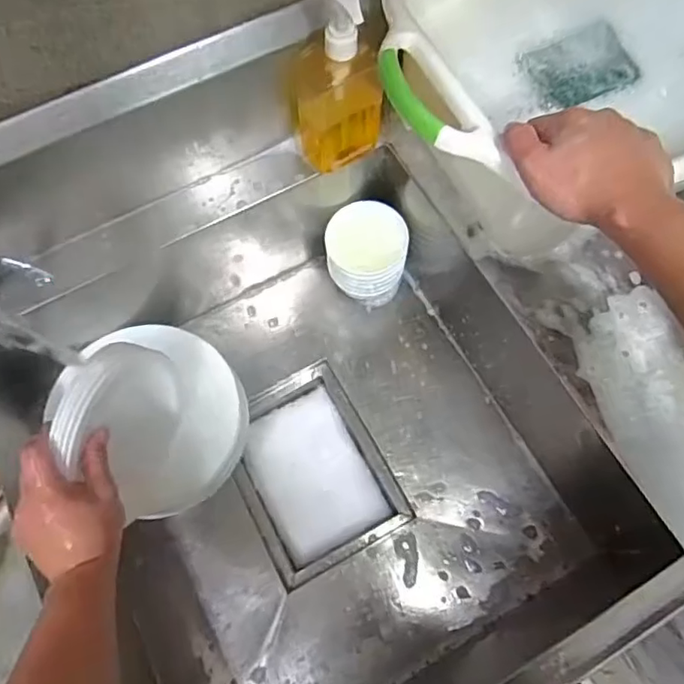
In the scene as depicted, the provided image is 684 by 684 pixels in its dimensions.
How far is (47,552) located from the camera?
520 millimetres

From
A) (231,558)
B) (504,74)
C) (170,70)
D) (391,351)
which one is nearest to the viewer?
(170,70)

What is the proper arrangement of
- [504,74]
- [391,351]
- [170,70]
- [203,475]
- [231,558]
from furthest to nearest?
[391,351] → [231,558] → [203,475] → [504,74] → [170,70]

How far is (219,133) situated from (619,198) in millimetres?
442

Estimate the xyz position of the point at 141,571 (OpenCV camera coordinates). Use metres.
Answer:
(-0.249, 0.284, 0.730)

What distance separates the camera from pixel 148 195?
652 mm

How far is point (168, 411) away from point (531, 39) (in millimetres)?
578

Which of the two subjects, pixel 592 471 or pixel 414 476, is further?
pixel 414 476

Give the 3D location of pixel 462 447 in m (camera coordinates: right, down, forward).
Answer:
(0.162, 0.141, 0.789)

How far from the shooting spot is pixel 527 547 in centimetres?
73.5

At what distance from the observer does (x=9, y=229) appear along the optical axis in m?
0.61

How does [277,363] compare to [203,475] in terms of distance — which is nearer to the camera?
[203,475]

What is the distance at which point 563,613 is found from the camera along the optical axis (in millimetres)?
701

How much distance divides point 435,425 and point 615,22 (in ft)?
1.71

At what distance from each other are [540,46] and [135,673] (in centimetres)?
83.6

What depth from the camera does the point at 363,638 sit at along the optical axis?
2.297 feet

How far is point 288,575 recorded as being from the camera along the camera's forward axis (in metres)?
0.74

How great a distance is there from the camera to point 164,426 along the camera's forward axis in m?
0.66

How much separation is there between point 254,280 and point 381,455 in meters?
0.32

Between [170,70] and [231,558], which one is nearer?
[170,70]

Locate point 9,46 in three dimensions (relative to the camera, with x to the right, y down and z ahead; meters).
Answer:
(-0.275, -0.244, 0.468)

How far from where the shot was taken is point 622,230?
0.41 metres

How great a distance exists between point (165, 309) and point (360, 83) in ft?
1.39
